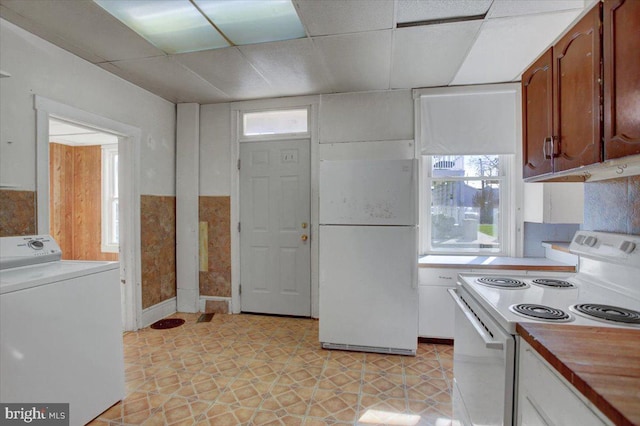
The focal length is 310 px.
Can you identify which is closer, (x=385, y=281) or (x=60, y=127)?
(x=385, y=281)

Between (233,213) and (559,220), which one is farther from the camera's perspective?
(233,213)

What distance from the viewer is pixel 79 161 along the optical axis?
4.79m

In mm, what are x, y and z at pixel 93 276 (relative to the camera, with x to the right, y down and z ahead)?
(-1423, 399, 1938)

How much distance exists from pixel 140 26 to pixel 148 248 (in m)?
2.23

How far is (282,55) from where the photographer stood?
8.79 feet

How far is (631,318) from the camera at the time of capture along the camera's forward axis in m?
1.13

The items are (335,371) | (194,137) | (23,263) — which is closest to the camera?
(23,263)

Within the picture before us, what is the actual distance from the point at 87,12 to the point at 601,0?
113 inches

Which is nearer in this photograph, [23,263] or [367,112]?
[23,263]

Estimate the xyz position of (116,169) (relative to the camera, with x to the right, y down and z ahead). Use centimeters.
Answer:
(-311, -67, 472)

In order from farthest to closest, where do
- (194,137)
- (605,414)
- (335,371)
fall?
(194,137) > (335,371) > (605,414)

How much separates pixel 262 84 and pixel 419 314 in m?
2.86

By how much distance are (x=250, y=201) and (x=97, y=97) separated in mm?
1806

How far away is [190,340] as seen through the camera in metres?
3.08

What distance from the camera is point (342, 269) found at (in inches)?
111

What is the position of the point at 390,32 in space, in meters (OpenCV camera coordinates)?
(0.53, -1.35, 2.32)

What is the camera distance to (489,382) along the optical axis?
125cm

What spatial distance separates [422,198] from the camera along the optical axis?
137 inches

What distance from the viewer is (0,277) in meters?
1.67

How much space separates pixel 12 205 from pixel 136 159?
1255 millimetres

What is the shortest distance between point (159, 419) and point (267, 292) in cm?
194

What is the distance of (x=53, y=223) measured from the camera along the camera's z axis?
4.65 meters
